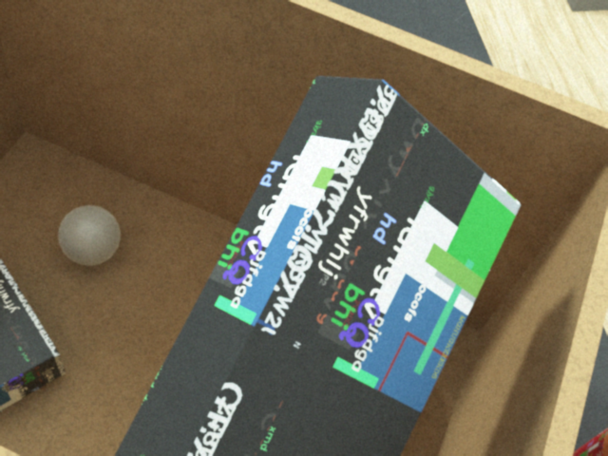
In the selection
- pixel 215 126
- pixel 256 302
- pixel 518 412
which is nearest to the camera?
pixel 256 302

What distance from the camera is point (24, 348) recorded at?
468 mm

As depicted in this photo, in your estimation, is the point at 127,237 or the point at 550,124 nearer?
the point at 550,124

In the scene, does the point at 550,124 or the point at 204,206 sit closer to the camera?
the point at 550,124

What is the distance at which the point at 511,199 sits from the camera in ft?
1.07

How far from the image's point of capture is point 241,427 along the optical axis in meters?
0.27

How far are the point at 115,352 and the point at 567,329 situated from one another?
0.30 meters

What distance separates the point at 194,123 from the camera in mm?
498

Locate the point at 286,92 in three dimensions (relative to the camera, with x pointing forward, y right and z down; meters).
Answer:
(0.441, -0.010, -0.075)

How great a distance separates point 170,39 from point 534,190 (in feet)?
0.71

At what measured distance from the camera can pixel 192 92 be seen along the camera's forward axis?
47.5 centimetres

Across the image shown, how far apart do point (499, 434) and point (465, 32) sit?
17.49 inches

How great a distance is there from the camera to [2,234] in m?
0.55

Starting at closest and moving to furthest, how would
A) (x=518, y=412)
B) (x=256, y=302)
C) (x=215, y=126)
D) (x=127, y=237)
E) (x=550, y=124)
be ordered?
(x=256, y=302) < (x=518, y=412) < (x=550, y=124) < (x=215, y=126) < (x=127, y=237)

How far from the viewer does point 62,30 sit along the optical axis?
0.48 m

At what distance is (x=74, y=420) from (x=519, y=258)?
28.4cm

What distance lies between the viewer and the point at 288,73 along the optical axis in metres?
0.43

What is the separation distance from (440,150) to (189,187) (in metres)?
0.29

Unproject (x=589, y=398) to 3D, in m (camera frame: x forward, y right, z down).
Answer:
(0.539, 0.193, 0.115)

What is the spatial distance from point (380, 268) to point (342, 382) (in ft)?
0.14

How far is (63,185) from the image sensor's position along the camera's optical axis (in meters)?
0.57

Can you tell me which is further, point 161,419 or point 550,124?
point 550,124

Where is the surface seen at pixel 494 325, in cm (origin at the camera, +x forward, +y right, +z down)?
(50.3, 12.0, 6.1)
